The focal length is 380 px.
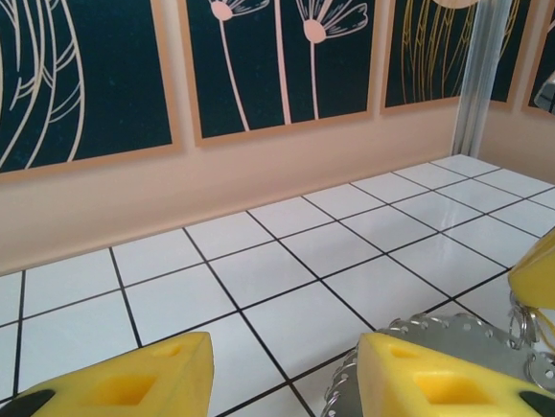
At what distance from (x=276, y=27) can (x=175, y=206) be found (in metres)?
0.298

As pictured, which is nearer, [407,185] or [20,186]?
[20,186]

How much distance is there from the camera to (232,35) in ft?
1.695

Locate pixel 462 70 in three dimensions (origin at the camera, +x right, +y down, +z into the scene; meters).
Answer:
(0.374, -0.279, 0.760)

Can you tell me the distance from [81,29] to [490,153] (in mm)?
770

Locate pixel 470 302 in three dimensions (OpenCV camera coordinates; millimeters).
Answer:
(201, 98, 391)

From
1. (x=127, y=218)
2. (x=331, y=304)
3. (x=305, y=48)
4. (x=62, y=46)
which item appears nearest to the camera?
(x=331, y=304)

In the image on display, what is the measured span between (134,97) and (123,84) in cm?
2.0

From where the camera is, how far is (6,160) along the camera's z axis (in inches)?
17.51

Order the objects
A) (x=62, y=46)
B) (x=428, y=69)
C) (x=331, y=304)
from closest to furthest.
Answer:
(x=331, y=304), (x=62, y=46), (x=428, y=69)

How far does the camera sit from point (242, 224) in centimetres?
54.8

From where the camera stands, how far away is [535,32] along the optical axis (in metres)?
0.672

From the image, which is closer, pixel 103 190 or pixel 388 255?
pixel 388 255

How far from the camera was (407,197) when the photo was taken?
613 millimetres

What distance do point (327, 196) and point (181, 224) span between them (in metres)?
0.236

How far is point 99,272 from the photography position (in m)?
0.454

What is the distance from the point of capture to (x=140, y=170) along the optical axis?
1.719ft

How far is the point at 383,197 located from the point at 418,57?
0.284 meters

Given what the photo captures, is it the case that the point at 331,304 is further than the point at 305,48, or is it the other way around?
the point at 305,48

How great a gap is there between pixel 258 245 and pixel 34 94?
1.044ft

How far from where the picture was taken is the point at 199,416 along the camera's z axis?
83mm

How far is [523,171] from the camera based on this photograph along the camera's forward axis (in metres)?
0.740

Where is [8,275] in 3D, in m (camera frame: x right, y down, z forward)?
(-0.324, 0.081, 0.453)
